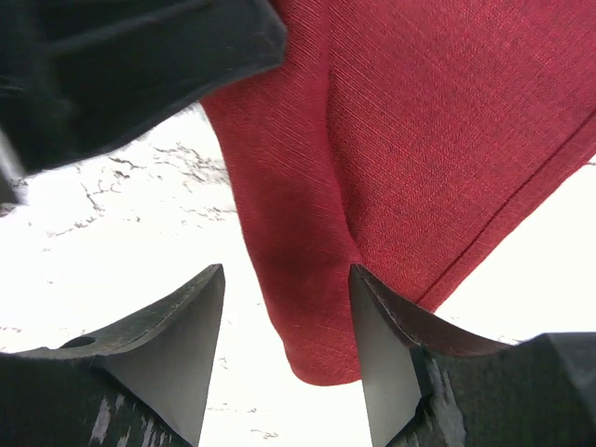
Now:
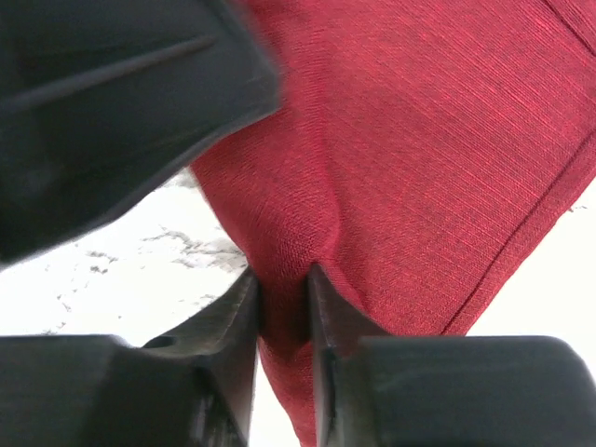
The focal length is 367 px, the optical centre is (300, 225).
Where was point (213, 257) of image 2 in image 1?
[221, 173]
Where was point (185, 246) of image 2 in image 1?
[198, 160]
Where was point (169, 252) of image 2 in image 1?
[182, 165]
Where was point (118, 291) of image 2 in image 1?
[138, 196]
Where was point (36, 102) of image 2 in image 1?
moved
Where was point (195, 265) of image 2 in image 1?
[204, 179]
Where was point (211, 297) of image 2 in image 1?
[219, 211]
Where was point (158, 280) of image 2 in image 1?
[172, 190]
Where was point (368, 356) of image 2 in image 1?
on the gripper
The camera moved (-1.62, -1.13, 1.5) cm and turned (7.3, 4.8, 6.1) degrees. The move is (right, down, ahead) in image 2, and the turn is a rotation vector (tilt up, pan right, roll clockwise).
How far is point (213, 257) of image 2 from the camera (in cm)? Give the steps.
In image 1: (221, 173)
Lens distortion: small
With the camera's turn undone = (221, 173) rotated by (-7.3, -4.8, -6.1) degrees = (186, 230)
Parallax in x = 186 - 213 = -27 px
Pixels from centre = 186 - 300 = -114 px
Depth = (focal length × move right - pixels from centre × move ahead) / parallax = (367 × (-1.62) - (-114) × 1.5) / (-27) = (-594.54 - (-171)) / (-27) = -423.54 / (-27) = 15.7 cm
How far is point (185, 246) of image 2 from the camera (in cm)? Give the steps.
In image 1: (198, 160)
Lens distortion: small
With the camera's turn undone = (198, 160) rotated by (-7.3, -4.8, -6.1) degrees = (162, 219)
Parallax in y = 219 - 246 = -27 px
Pixels from centre = 219 - 225 = -6 px
Depth = (focal length × move down - pixels from centre × move ahead) / parallax = (367 × (-1.13) - (-6) × 1.5) / (-27) = (-414.71 - (-9)) / (-27) = -405.71 / (-27) = 15.0 cm
